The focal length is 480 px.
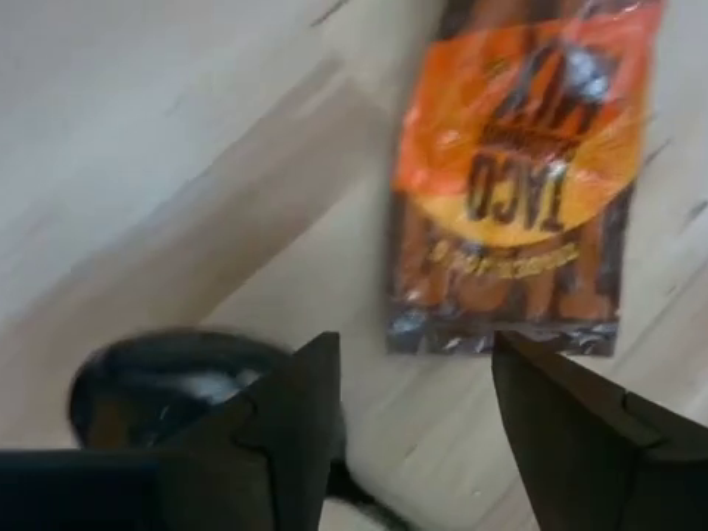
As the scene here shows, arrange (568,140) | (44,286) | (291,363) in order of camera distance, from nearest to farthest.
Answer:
(291,363), (44,286), (568,140)

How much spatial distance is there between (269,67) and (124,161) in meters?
0.041

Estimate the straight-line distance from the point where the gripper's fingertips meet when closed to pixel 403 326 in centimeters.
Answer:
2.1

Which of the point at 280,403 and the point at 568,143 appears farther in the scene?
the point at 568,143

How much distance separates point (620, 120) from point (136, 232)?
0.447ft

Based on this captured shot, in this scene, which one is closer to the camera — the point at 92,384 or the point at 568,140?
the point at 92,384

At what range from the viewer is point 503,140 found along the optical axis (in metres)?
0.130

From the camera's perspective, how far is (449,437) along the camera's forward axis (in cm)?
13.5

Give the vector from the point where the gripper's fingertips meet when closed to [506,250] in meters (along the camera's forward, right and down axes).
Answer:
(0.026, 0.027, -0.025)

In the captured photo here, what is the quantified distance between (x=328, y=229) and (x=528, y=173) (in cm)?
5.9

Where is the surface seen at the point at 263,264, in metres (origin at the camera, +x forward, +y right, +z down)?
(0.121, -0.022, 0.000)

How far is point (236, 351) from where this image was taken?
0.109 m

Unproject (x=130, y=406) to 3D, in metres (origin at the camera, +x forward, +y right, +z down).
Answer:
(0.100, -0.046, 0.029)

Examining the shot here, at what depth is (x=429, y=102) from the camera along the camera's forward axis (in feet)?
0.413

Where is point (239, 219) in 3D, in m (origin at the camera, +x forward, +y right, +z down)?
(0.119, -0.028, -0.011)

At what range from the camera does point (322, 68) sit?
0.123 m

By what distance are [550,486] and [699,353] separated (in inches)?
4.77

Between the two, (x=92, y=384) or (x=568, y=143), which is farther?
(x=568, y=143)

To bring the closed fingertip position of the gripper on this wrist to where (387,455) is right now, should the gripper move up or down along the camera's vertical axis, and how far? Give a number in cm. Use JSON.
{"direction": "down", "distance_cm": 3.2}

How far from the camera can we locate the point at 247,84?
119 millimetres

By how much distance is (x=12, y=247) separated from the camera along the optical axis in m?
0.107

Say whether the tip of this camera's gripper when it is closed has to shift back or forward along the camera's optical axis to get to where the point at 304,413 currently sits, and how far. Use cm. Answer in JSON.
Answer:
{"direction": "back", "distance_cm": 3.8}

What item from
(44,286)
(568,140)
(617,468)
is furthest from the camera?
(568,140)

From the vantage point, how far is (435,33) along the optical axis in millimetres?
130

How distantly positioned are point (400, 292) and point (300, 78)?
2.39 inches

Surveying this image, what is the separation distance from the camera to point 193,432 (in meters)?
0.063

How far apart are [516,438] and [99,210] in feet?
0.337
